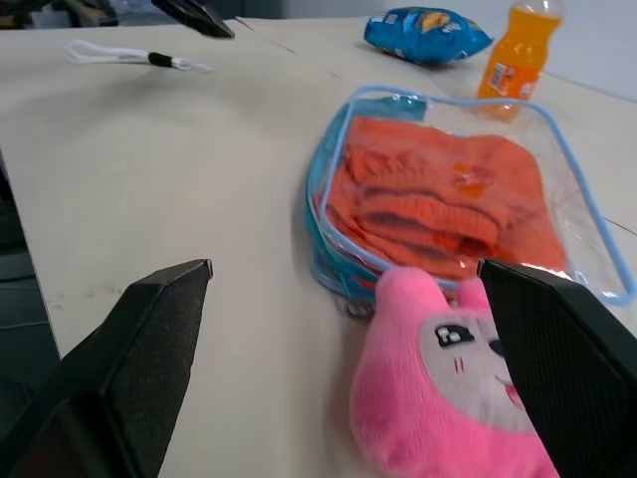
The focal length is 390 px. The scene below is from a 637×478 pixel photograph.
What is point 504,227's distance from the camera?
10.20 inches

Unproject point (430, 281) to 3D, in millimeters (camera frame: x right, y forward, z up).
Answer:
(54, 183, -20)

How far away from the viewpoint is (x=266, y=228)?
0.28 metres

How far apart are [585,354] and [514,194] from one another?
251mm

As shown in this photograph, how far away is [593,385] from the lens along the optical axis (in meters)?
0.06

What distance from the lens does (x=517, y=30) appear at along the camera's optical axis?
0.45 m

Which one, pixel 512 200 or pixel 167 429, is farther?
pixel 512 200

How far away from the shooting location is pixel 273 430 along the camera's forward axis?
17.5 centimetres

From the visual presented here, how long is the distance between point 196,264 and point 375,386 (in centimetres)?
8.9

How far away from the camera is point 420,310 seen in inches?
6.47

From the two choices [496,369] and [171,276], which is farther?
[496,369]

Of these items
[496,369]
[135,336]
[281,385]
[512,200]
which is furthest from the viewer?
[512,200]

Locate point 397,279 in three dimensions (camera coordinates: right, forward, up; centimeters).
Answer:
(3.8, 18.2, -1.9)

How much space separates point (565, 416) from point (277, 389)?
0.472 ft

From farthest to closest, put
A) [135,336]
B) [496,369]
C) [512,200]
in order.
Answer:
[512,200] > [496,369] > [135,336]

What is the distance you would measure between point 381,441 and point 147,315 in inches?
4.23

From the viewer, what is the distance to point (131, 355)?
0.195 ft

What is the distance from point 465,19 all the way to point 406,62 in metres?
0.11

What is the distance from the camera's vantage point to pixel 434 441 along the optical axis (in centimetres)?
13.2

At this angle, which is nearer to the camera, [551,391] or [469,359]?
[551,391]

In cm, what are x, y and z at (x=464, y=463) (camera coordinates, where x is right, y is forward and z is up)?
(5.0, 13.1, -7.6)

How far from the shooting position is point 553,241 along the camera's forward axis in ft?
0.85

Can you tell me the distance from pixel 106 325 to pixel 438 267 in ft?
0.66
